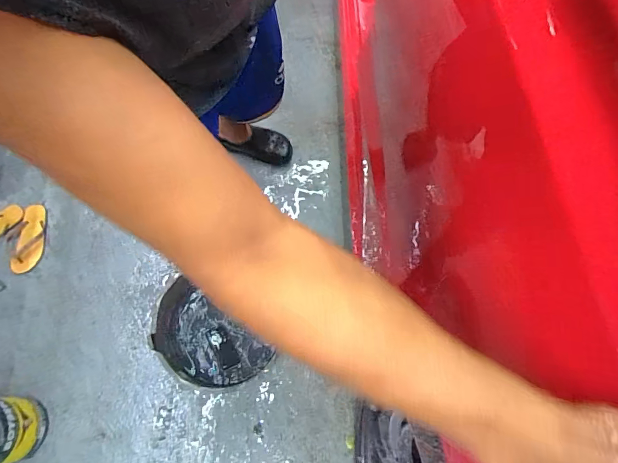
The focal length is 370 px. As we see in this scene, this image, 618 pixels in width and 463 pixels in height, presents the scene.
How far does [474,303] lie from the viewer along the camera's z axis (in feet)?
1.908

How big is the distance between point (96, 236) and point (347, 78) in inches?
36.86

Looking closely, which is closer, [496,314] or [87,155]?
[87,155]

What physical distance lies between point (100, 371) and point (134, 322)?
0.539 feet

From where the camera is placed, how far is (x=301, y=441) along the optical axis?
3.242 ft

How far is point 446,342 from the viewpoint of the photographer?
243 millimetres

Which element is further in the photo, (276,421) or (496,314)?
(276,421)

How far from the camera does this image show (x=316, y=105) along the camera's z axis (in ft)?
4.788

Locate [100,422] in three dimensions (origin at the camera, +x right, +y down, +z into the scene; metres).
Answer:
(-0.577, 0.528, 0.948)

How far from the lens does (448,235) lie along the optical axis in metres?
0.635

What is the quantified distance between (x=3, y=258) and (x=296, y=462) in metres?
1.115

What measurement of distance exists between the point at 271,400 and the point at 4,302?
90.7 centimetres

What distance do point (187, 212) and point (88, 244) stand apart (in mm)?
1151

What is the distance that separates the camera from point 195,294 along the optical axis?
0.905m

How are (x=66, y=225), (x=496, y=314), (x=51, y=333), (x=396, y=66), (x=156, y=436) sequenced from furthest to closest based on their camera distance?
1. (x=66, y=225)
2. (x=51, y=333)
3. (x=156, y=436)
4. (x=396, y=66)
5. (x=496, y=314)

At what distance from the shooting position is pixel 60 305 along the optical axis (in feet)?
3.590

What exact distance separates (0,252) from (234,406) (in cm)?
92.0

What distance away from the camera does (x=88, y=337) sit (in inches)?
41.10

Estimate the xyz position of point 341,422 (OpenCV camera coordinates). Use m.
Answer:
(0.088, 0.536, 1.017)

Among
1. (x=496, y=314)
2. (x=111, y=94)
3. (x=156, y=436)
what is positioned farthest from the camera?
(x=156, y=436)

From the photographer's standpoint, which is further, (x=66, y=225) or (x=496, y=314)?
(x=66, y=225)

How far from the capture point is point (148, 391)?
3.218ft

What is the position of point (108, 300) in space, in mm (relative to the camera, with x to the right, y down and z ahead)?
(-622, 215, 1090)
